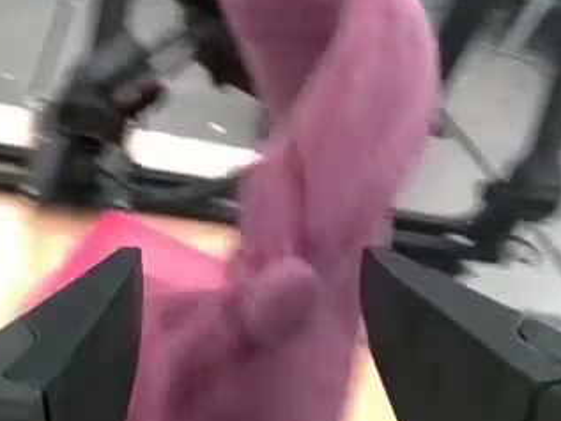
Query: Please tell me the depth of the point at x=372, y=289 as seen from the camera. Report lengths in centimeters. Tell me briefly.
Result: The depth is 10.6 cm.
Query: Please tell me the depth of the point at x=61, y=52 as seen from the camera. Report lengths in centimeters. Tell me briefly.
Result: The depth is 277.7 cm.
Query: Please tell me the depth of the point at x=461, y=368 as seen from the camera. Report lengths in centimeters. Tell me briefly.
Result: The depth is 7.7 cm.
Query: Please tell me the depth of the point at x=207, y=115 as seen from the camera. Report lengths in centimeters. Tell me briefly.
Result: The depth is 271.2 cm.
